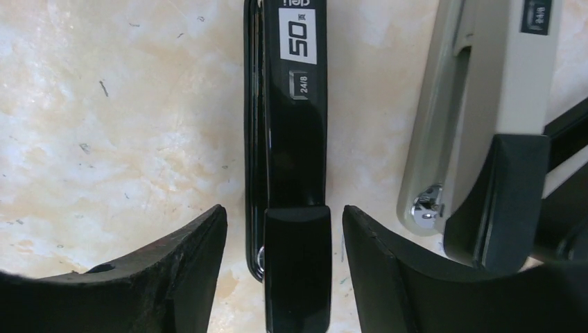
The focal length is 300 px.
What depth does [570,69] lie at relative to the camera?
168mm

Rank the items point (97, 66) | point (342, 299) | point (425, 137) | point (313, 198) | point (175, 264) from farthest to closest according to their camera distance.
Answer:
point (342, 299), point (425, 137), point (97, 66), point (313, 198), point (175, 264)

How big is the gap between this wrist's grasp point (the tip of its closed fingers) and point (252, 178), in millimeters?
26

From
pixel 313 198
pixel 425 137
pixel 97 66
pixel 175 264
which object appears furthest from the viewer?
pixel 425 137

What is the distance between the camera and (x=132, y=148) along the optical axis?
15.0 cm

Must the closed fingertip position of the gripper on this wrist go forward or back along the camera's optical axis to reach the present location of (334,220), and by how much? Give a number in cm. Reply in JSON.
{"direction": "forward", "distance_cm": 3.0}

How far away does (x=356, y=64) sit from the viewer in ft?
0.497

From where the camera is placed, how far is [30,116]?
13.9cm

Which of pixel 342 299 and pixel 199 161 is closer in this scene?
pixel 199 161

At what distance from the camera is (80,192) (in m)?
0.153

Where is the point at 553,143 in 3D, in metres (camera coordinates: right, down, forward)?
(0.147, -0.014, 0.168)

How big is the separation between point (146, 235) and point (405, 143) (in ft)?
0.506

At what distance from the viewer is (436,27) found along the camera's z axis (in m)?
0.150

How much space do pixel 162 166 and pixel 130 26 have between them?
6.6 centimetres

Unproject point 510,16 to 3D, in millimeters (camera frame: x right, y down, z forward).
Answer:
(83, -58, 114)

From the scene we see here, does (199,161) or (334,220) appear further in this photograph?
(334,220)

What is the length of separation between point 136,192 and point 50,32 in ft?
0.264

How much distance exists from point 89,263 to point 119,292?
14.3cm

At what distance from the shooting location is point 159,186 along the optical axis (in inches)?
6.21

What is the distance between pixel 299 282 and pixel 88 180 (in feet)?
0.391

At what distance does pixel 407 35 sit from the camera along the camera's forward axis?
0.493 ft

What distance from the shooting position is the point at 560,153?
16.6 centimetres

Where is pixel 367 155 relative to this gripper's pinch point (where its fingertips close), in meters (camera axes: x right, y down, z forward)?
(0.045, -0.028, 0.019)

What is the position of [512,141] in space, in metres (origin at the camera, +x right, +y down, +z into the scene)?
(0.087, -0.011, 0.118)

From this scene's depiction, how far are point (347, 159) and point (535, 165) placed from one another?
3.27 inches

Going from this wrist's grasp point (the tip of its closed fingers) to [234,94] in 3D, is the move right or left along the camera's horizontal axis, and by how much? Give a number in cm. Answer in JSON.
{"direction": "left", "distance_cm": 2.5}

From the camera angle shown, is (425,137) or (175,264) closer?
(175,264)
